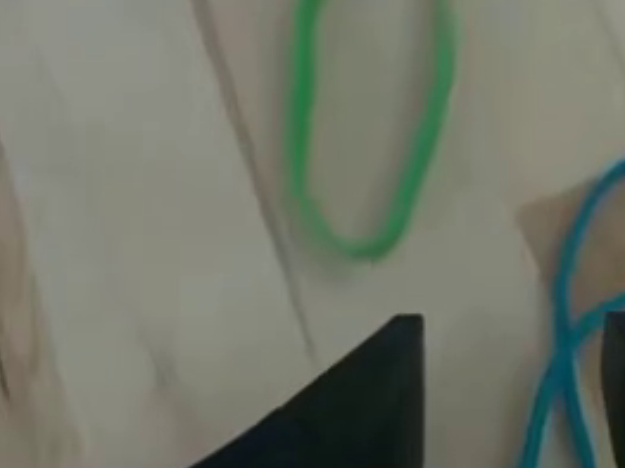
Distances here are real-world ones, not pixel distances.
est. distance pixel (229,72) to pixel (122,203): 1.3 inches.
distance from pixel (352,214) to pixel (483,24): 1.8 inches.
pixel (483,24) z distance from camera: 5.8 inches.
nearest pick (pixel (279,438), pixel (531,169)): Pixel (279,438).
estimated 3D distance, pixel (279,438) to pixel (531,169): 3.4 inches.
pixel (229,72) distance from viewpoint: 6.1 inches.
